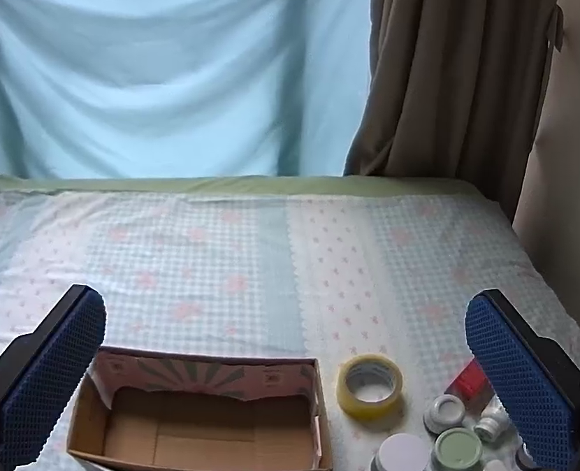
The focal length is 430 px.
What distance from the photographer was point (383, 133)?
1027 millimetres

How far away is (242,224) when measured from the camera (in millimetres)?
915

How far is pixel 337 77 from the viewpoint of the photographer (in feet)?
3.668

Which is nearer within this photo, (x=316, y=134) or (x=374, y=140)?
(x=374, y=140)

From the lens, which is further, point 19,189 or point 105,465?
point 19,189

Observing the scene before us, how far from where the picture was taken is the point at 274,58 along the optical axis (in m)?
1.066

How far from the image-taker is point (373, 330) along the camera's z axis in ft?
2.339

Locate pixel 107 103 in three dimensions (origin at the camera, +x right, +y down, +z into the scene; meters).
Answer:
(-0.517, -0.360, 1.095)

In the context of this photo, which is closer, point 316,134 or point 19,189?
point 19,189

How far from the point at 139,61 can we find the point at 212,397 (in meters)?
0.873

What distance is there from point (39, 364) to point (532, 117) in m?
1.131

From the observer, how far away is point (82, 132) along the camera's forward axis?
3.755 feet

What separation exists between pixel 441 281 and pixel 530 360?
2.480 feet

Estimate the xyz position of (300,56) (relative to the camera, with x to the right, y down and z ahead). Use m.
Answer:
(0.029, -0.471, 1.071)

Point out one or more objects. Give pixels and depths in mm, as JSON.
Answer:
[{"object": "open cardboard box", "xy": [204, 430], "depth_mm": 565}, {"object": "blue cloth", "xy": [155, 49], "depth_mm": 1018}, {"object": "yellow tape roll", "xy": [370, 384], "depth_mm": 634}]

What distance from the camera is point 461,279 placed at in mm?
799

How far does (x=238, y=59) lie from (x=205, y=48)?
93 mm

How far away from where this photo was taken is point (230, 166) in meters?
1.255
